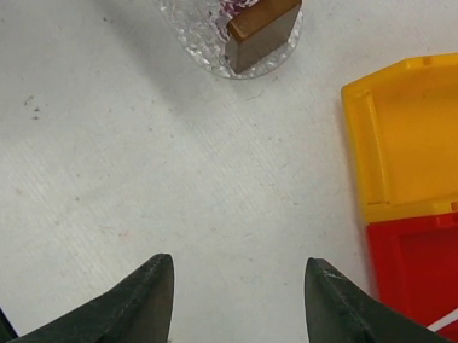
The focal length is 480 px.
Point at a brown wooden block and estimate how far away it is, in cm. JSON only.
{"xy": [261, 29], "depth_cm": 35.5}
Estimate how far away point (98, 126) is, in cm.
42.4
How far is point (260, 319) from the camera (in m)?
0.424
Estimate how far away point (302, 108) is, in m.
0.435
